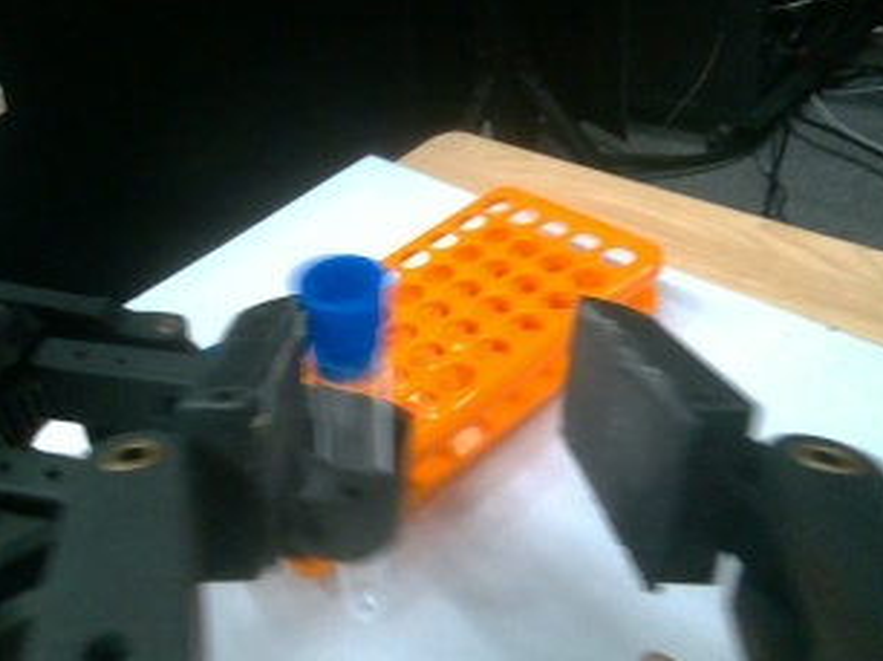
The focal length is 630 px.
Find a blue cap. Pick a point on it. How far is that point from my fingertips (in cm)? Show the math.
Where the fingertips would meet: at (423, 350), depth ≈ 11.2 cm
Blue cap: at (341, 278), depth ≈ 11.5 cm
Ahead = object depth - fingertip depth = 11.5 - 11.2 = 0.3 cm
Right of the fingertips ≈ -1.5 cm
Down from the fingertips ≈ -1.3 cm
Total distance = √(ahead² + right² + down²) = √(0.3² + (-1.5)² + (-1.3)²) = 2.0 cm
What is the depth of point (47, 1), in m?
0.861
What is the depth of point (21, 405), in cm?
14.7
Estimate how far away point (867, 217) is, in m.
1.257
